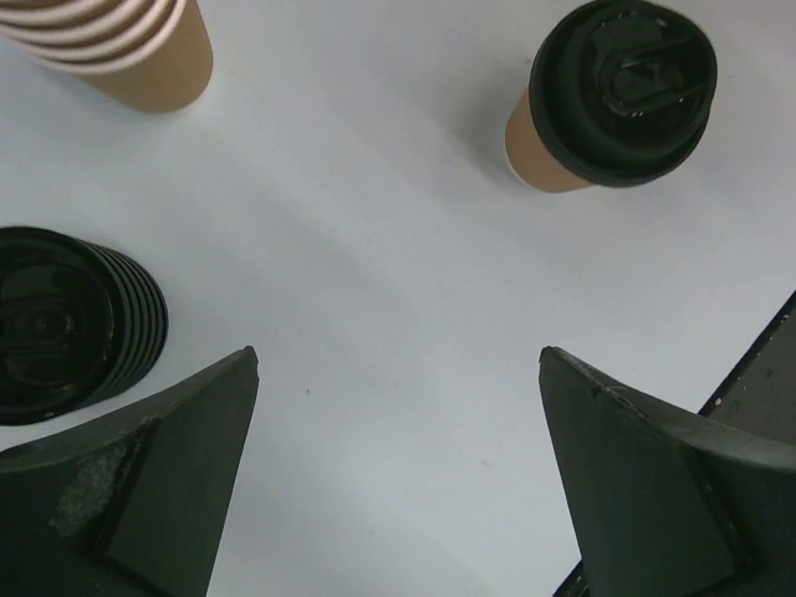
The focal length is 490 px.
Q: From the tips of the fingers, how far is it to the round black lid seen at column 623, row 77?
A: 167 mm
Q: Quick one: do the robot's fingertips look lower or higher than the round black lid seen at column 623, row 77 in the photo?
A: lower
